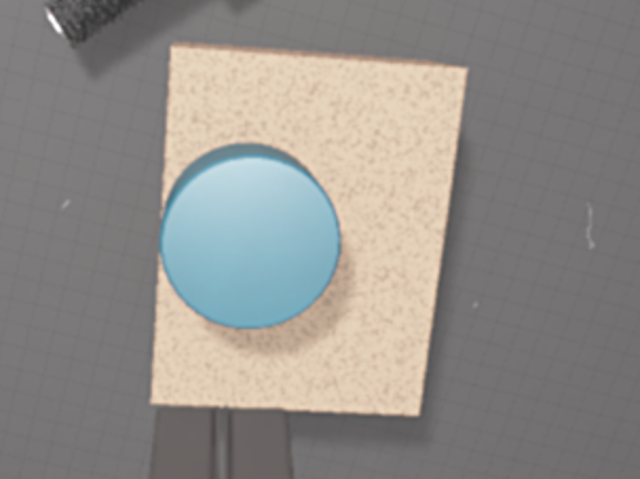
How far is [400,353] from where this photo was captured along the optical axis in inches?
11.84

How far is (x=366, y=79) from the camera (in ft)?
0.89

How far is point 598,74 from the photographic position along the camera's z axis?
33.7cm

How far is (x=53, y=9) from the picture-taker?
0.909 feet

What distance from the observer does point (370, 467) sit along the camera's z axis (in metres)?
0.37

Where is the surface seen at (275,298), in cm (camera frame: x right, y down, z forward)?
(-1.4, 1.9, 26.0)

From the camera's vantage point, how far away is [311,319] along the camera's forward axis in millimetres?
292

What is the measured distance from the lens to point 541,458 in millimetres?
382

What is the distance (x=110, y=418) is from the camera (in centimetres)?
34.5

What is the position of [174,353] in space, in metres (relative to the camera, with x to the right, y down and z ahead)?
(-0.052, 0.041, 0.288)
